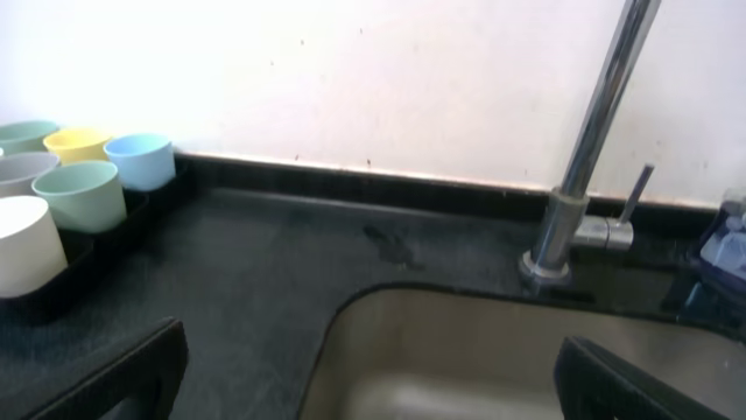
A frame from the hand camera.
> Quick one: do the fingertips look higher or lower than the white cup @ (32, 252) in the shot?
lower
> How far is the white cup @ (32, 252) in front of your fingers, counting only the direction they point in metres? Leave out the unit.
0.170
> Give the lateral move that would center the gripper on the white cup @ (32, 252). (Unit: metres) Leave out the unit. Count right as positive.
-0.311
